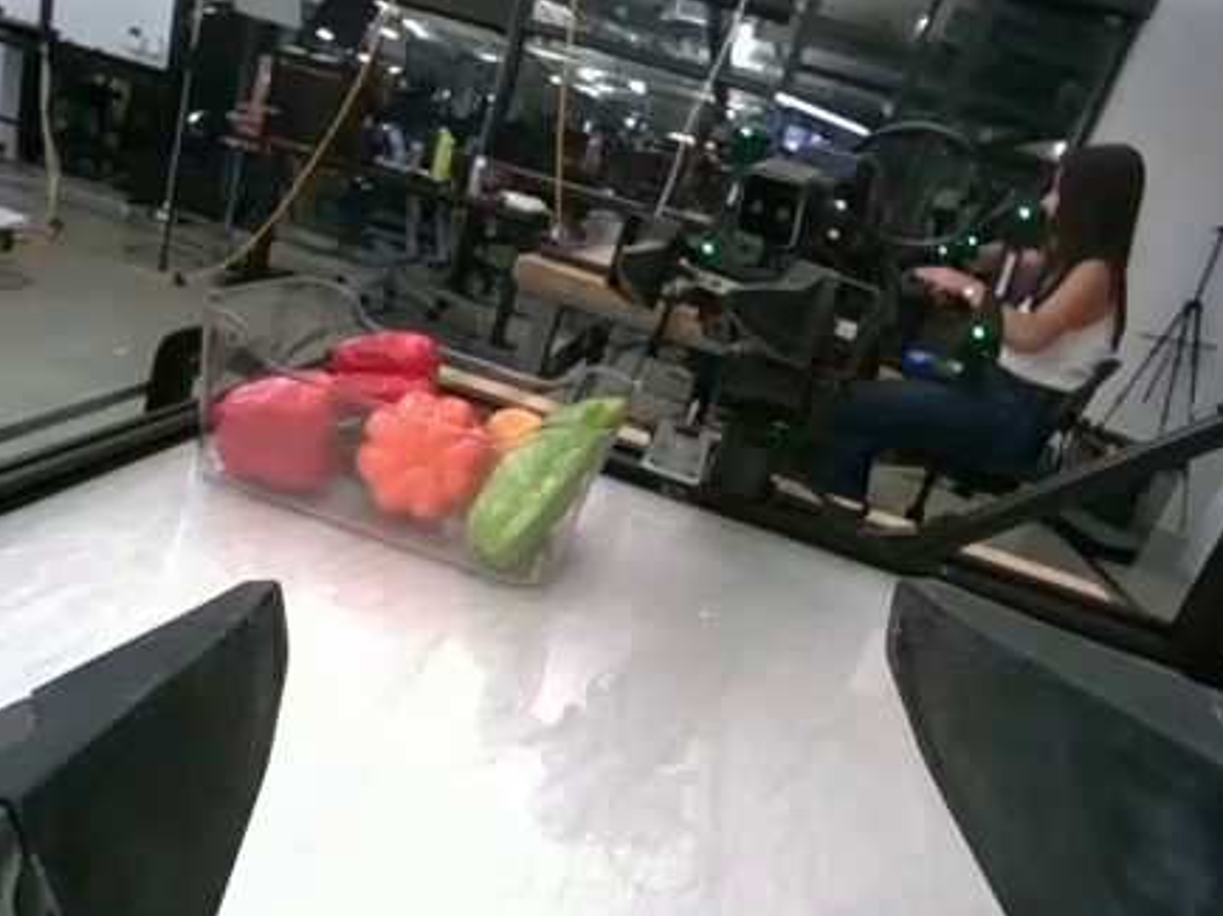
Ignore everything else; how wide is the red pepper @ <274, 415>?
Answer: Close to 74 mm.
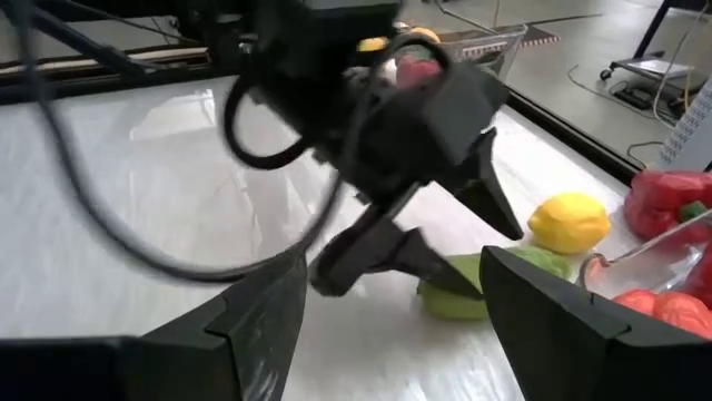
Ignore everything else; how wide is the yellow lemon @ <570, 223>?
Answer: Close to 63 mm.
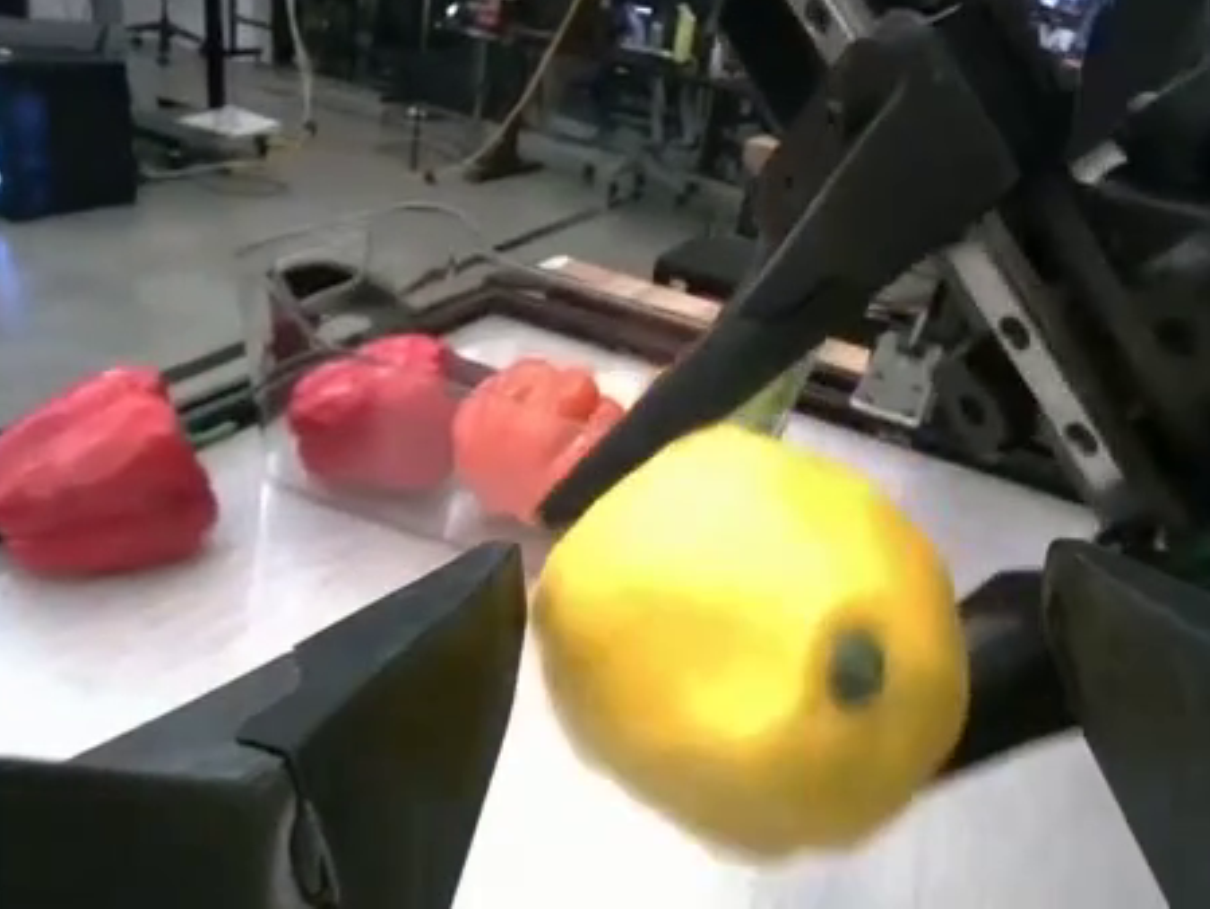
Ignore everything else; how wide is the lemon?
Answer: Close to 54 mm.
